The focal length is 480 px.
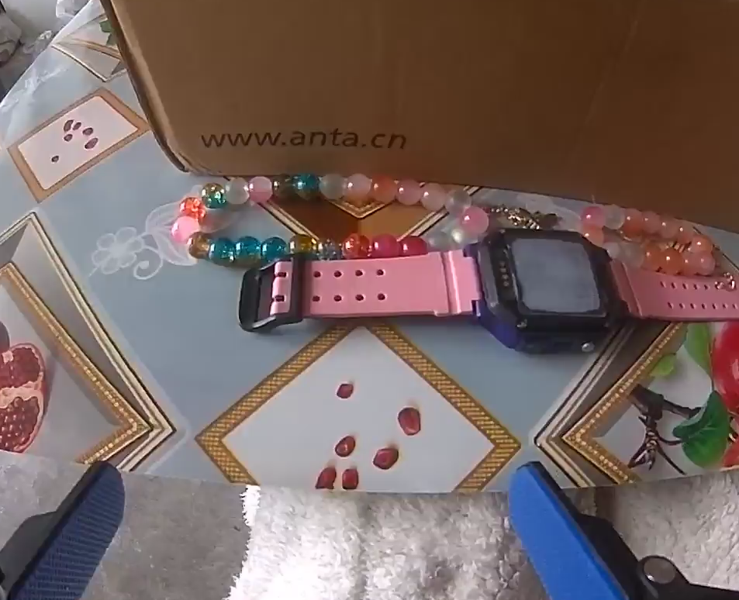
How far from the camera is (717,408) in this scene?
146 millimetres

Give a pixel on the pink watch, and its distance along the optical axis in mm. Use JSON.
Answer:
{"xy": [512, 286], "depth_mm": 160}

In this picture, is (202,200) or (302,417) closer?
(302,417)

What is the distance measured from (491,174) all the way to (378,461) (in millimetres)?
120

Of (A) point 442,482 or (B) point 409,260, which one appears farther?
(B) point 409,260

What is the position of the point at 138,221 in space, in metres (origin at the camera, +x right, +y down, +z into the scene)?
(-0.095, -0.034, 0.180)

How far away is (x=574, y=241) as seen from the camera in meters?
0.171

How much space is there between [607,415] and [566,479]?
28 millimetres

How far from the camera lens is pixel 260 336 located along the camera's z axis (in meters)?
0.155

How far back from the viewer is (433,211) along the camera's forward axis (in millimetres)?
189

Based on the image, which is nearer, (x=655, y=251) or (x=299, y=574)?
(x=299, y=574)

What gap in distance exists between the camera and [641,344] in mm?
159

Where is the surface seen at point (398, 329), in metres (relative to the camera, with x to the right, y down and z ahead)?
(0.010, 0.010, 0.159)

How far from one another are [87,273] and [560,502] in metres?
0.180

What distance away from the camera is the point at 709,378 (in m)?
0.152

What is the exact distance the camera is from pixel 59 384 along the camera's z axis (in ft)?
0.462

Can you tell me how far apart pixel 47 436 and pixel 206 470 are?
0.061 metres

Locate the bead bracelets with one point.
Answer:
(311,212)

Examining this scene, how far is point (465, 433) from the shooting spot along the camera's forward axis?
0.140 meters
